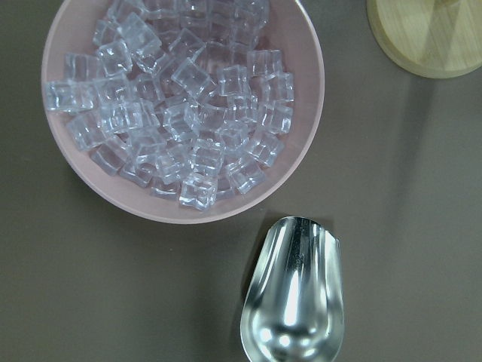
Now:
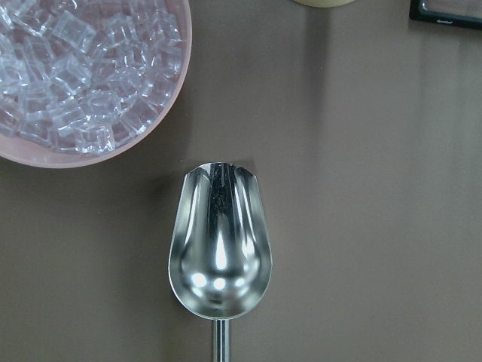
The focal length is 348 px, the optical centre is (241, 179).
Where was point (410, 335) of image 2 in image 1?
out of view
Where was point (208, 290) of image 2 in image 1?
[273, 346]
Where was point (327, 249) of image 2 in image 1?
[391, 317]
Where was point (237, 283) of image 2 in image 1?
[303, 343]
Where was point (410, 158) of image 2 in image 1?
out of view
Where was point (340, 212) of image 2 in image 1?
[410, 282]
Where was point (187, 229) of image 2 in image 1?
[264, 279]
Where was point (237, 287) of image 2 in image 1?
[302, 347]
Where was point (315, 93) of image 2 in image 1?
[406, 162]
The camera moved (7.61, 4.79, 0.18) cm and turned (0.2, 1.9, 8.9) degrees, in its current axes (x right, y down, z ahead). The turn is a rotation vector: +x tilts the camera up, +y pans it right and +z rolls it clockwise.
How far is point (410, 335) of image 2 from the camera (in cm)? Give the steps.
Match in image 1: out of view, so can't triangulate
Estimated depth ≈ 38.6 cm
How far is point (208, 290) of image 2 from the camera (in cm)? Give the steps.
Match in image 1: (273, 346)
Lens distortion: small
Corrected for the turn = (273, 346) rotated by (-0.2, -1.9, -8.9) degrees = (287, 341)
Shift in x = 287 - 208 = 79 px
Pixels from centre = 287 - 241 = 46 px
Depth = (focal length * move right - pixels from centre * move ahead) / shift = (348 * 7.61 - 46 * 0.18) / 79 = (2648.28 - 8.28) / 79 = 2640 / 79 = 33.4 cm
